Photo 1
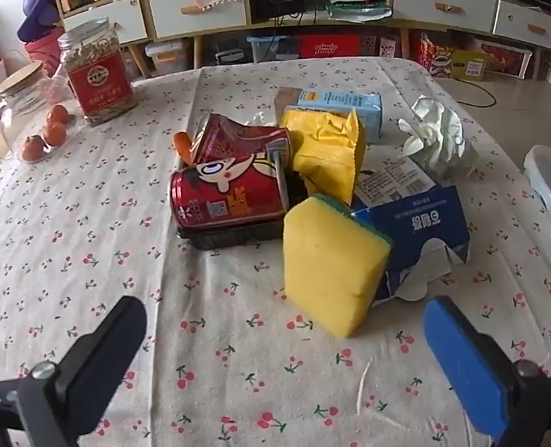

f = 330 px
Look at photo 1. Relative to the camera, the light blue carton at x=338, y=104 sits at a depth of 329 mm.
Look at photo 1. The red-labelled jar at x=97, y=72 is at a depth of 379 mm.
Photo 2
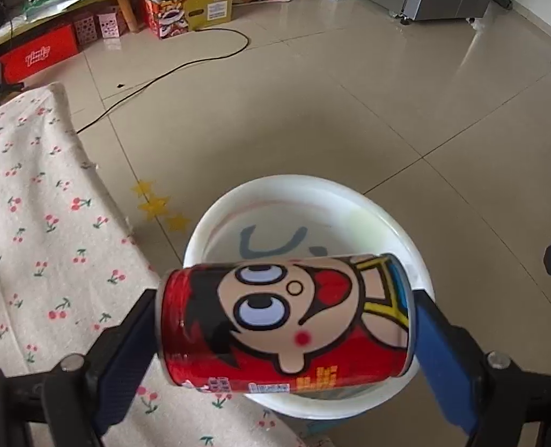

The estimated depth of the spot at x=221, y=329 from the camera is 97 mm.
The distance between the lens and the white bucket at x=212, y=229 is 219 mm.
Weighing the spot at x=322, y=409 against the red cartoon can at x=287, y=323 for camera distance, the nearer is the red cartoon can at x=287, y=323.
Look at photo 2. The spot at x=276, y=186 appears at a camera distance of 261 mm.
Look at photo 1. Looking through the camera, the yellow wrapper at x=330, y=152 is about 248 mm away.
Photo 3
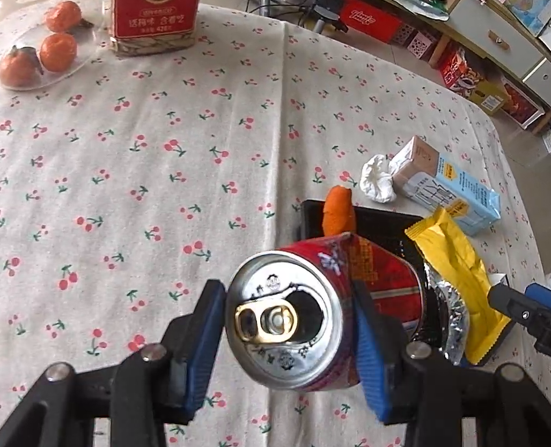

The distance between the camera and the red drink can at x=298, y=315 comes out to 93 mm.
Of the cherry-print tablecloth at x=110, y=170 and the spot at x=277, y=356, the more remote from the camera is the cherry-print tablecloth at x=110, y=170.
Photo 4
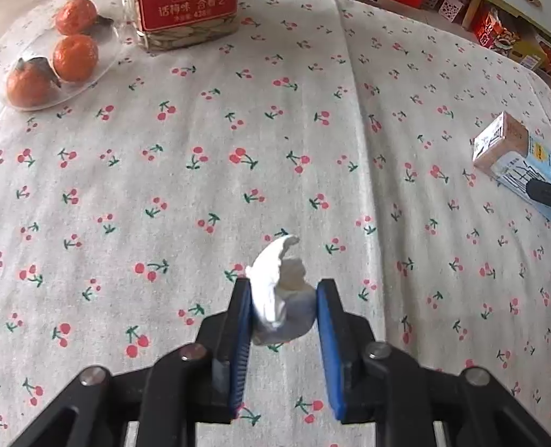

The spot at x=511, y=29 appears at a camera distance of 824 mm.
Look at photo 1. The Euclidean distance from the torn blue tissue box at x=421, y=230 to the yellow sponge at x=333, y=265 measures 94 mm.
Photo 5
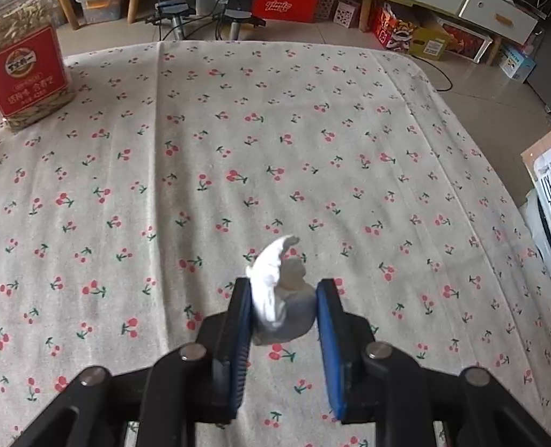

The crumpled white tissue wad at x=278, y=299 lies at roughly 106 mm from the camera.
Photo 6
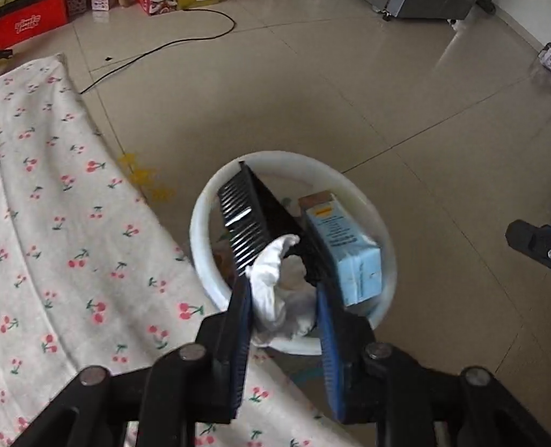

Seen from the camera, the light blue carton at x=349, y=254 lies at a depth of 239 mm.
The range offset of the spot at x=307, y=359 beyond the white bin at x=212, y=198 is 144 mm.
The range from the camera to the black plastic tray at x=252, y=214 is 225 mm.
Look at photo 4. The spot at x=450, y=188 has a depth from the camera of 231 mm.
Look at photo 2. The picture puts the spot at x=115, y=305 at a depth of 189 mm.
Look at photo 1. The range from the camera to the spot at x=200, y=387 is 201 mm.
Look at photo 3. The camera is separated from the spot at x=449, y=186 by 266 mm.
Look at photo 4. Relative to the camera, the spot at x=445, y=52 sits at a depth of 303 mm.
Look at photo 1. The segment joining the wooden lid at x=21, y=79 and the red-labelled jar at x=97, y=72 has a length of 119 mm.
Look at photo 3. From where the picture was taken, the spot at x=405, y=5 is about 850 mm away.
